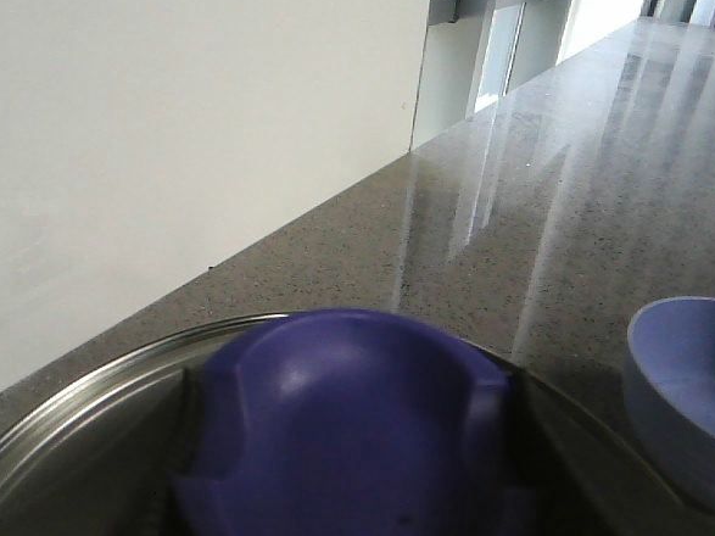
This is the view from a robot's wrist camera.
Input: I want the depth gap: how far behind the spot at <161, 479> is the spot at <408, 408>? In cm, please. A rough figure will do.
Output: The spot at <408, 408> is farther by 3cm.
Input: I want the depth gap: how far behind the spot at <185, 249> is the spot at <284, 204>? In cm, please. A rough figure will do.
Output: The spot at <284, 204> is farther by 10cm.
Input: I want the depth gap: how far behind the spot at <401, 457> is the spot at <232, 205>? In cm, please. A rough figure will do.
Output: The spot at <232, 205> is farther by 37cm.
